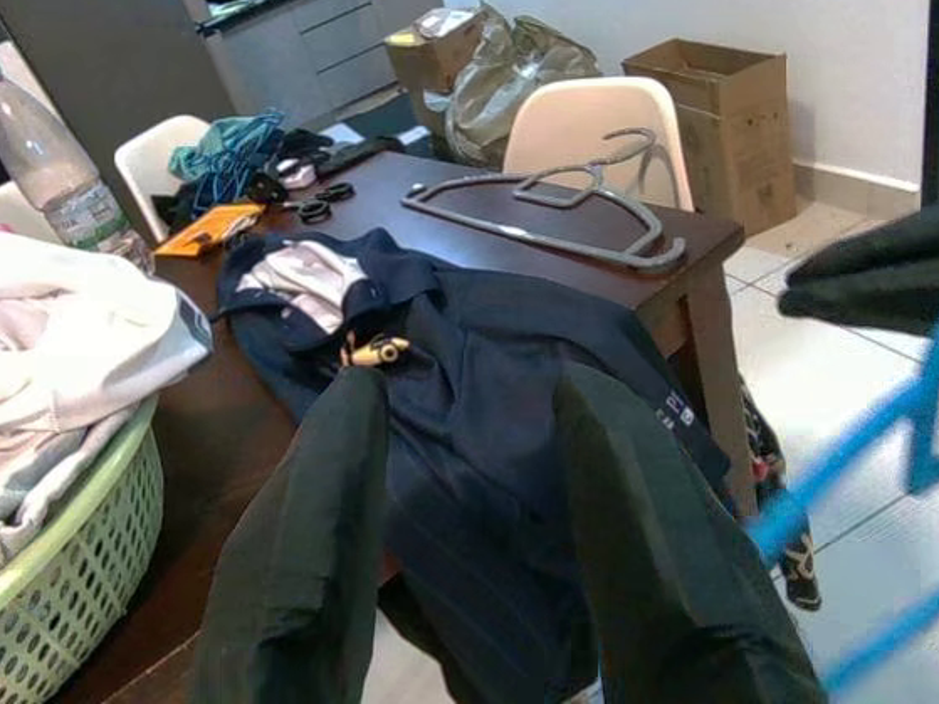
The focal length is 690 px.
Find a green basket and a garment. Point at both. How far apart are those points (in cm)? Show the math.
Green basket: at (9, 649), depth ≈ 29.1 cm
Garment: at (333, 511), depth ≈ 7.0 cm
Gap across the image ≈ 20.6 cm
Depth gap = 29.1 - 7.0 = 22.1 cm
Distance = √(gap across the image² + depth gap²) = √(20.6² + 22.1²) = 30.2 cm
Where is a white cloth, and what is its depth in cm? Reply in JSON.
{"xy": [12, 341], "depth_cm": 34.7}
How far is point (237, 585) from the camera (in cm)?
6.6
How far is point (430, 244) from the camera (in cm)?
62.7
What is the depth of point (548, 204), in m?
0.61
